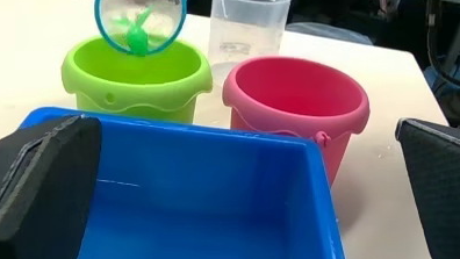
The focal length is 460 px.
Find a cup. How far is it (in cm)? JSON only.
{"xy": [248, 23], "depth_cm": 54.6}
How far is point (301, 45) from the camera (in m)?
0.729
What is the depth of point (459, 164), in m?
0.077
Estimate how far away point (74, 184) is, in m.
0.082
